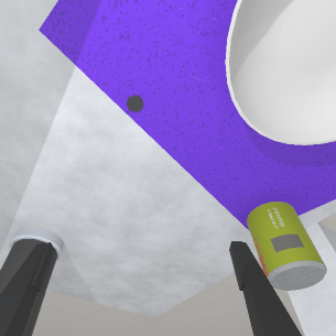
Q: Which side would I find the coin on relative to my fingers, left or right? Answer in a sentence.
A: Aligning the TCP with the coin requires a shift to the left.
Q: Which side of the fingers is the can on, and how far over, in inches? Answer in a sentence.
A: Laterally, the can lies away from the gripper tips by 6.8 inches to the right.
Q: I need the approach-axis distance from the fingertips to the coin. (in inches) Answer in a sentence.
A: Looking down the gripper's axis, the fingertips are behind the coin by 7.7 inches.
